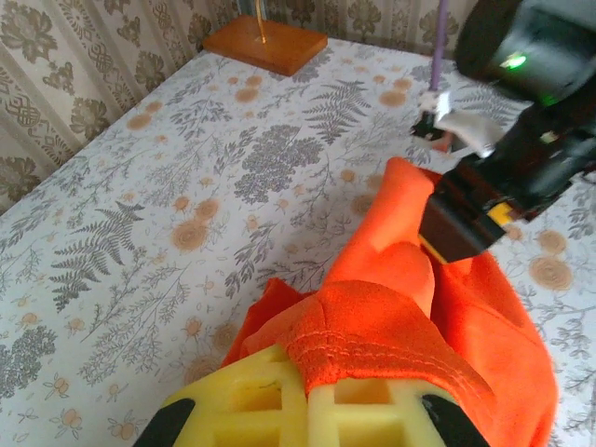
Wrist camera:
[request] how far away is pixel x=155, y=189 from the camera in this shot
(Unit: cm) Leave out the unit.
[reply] 49.6
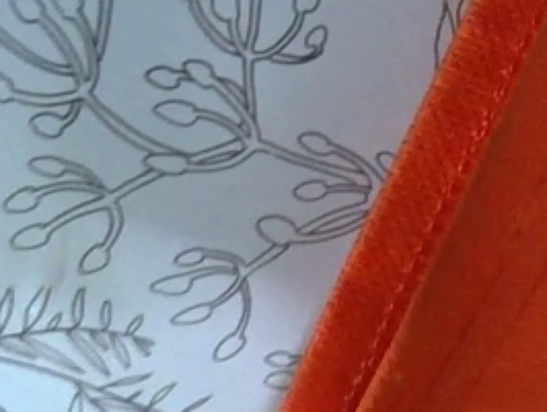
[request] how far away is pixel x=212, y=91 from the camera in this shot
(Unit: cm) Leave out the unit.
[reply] 10.6
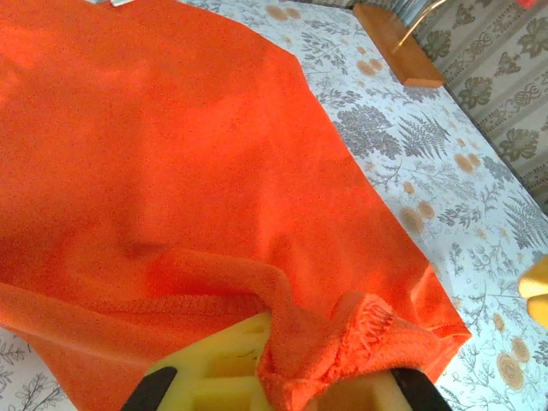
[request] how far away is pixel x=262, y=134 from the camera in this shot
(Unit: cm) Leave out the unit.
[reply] 37.5
